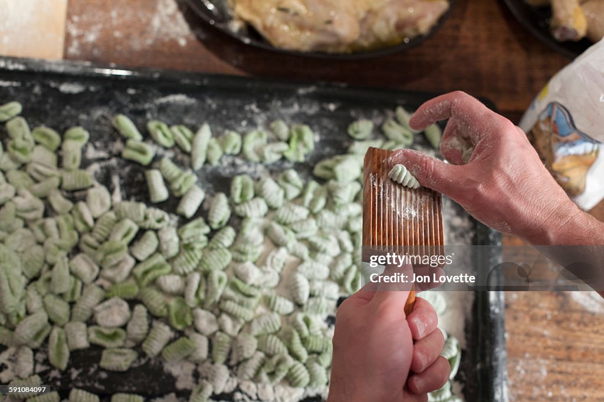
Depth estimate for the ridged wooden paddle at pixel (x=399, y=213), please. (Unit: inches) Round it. Around 24 inches
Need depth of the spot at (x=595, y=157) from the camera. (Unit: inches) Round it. Around 29 inches
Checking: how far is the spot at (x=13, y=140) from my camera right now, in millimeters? Around 798 millimeters
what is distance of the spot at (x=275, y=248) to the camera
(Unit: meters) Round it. Around 0.81 meters
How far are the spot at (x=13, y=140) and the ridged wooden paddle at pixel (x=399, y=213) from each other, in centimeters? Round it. Around 42 centimeters
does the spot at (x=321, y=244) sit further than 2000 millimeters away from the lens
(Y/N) N
